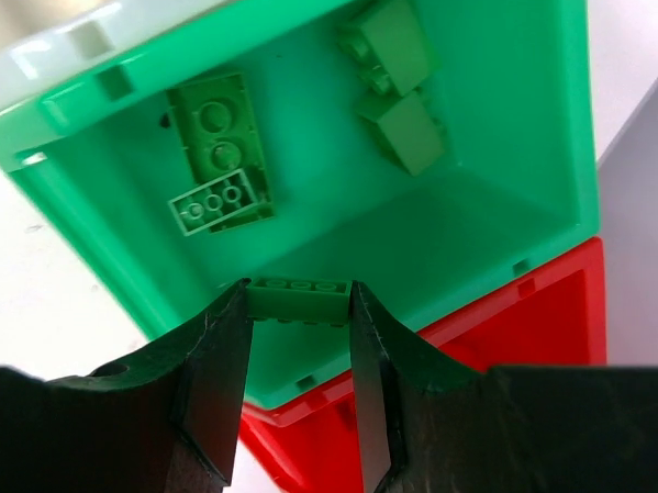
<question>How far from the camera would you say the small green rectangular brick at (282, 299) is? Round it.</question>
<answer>Roughly 5 inches</answer>
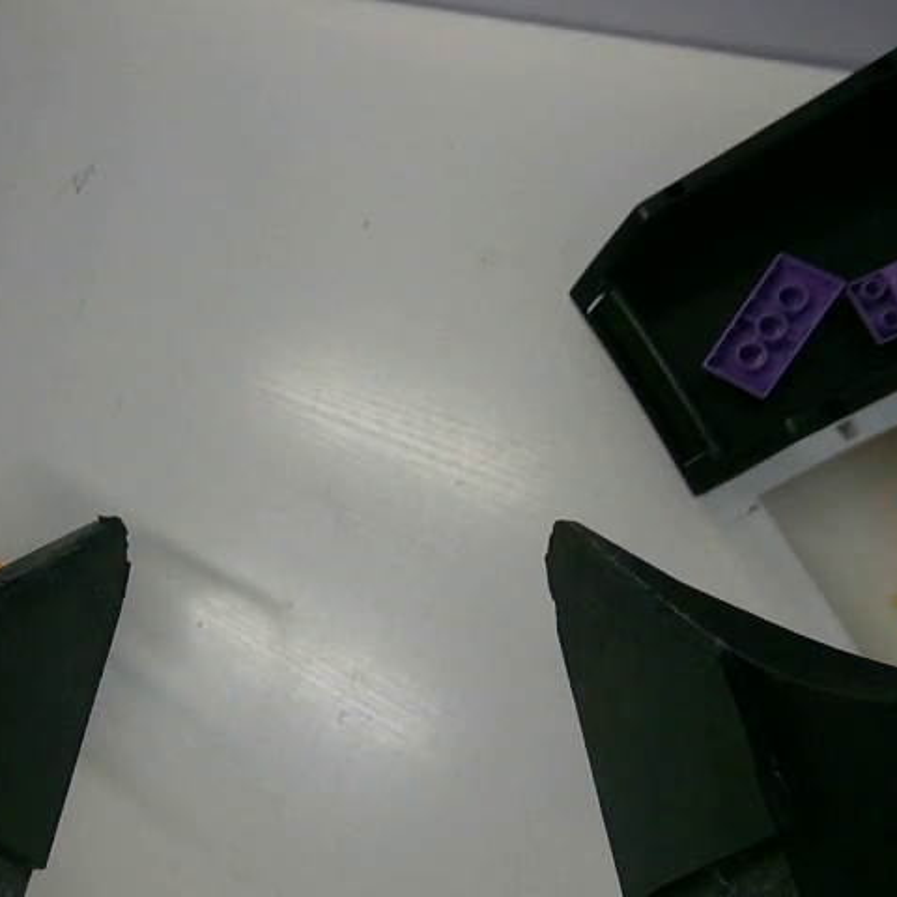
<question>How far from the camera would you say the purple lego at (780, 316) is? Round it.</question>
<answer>Roughly 13 inches</answer>
